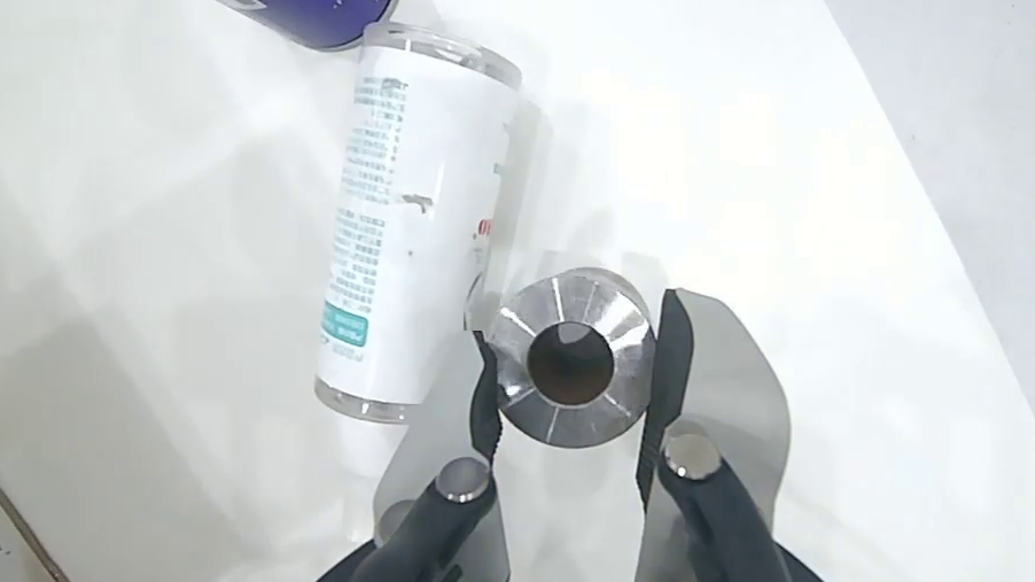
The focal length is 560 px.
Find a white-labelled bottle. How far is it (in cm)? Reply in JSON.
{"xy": [412, 211], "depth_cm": 12.4}
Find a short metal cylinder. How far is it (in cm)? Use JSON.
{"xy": [562, 334], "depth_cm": 11.5}
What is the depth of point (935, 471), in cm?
16.7
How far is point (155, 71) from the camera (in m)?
0.166
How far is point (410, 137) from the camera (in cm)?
12.0
